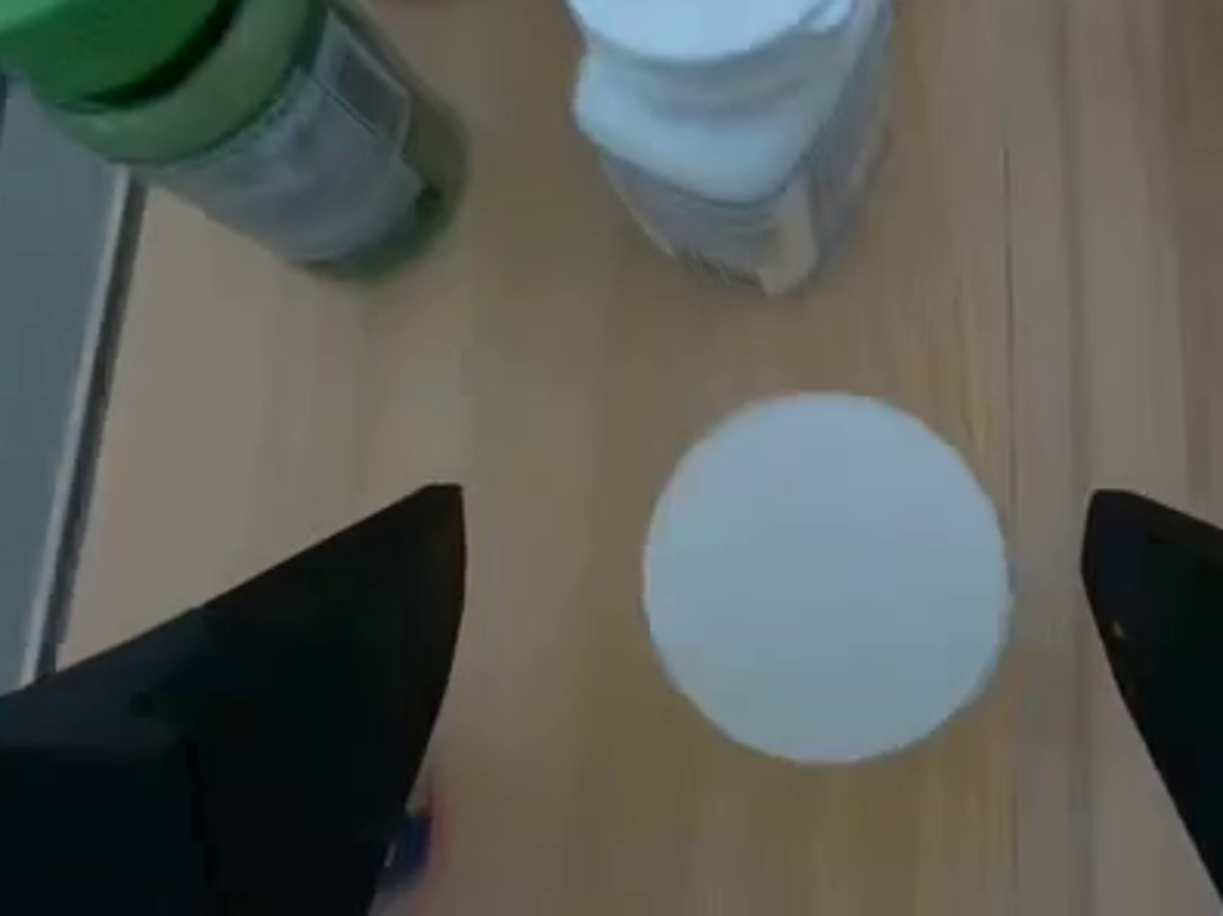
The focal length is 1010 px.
Question: For a 0.07 meters opening, is the white-capped bottle narrow enough? Write 1 for yes and 0 for no.
Answer: 1

Question: How far does the camera sit from the white-capped bottle? No need to be exact. Reply in plain English.
Answer: Around 0.12 meters.

